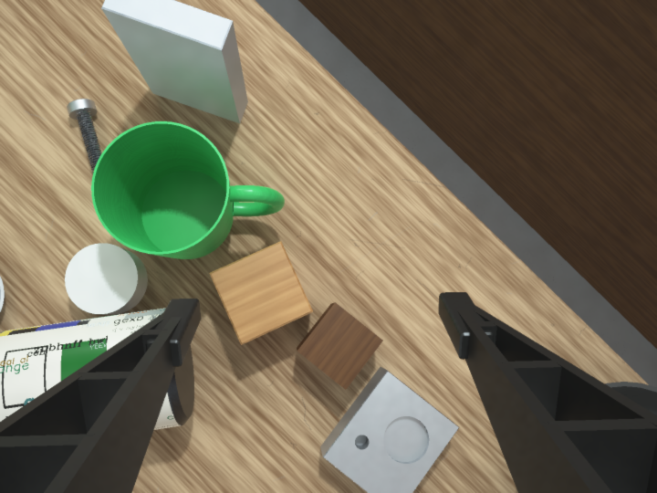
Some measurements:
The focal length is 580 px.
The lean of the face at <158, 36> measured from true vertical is 0°.
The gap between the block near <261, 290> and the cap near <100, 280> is 4.9 centimeters.
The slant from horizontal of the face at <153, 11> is 0°.
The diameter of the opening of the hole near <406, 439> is 3.0 centimeters.
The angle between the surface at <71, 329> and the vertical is 30°.
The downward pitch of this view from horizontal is 82°.
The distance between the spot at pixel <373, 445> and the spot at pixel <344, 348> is 6.6 centimeters.
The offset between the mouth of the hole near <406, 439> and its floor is 0.5 centimeters.
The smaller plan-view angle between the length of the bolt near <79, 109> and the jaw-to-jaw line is 74°.
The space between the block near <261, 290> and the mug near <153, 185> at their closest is 1.5 centimeters.
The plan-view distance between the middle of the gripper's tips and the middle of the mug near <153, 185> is 10.9 centimeters.
